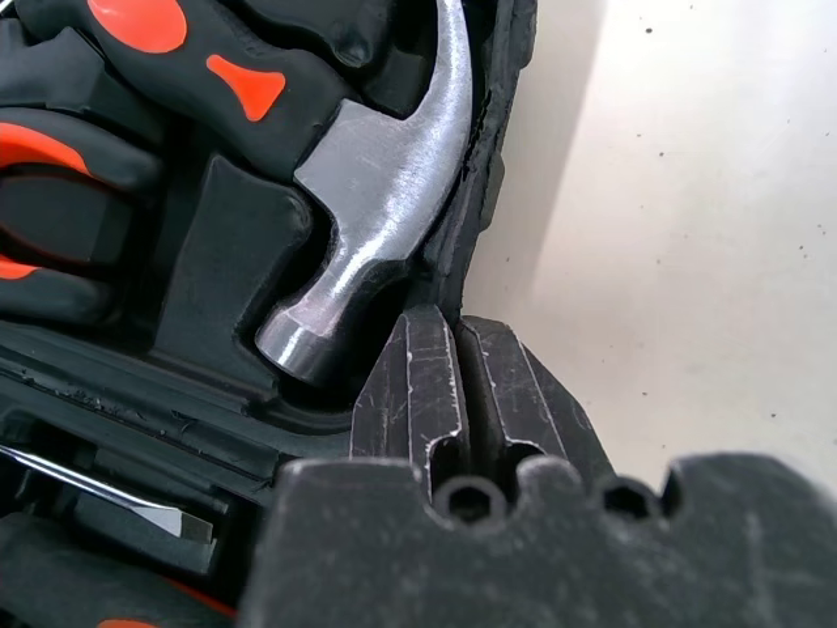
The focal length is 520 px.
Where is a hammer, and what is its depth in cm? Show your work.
Pixel: (379, 183)
Edges: (310, 153), (435, 220)
Apparent span = √((435 − 310)² + (220 − 153)²) = 142 px
Real span ≈ 3.3 cm
Distance from the camera = focal length × real span ÷ apparent span = 520 × 3.3 ÷ 142 = 12.1 cm
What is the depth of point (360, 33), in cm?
11.9
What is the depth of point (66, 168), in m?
0.125
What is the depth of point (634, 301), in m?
0.125
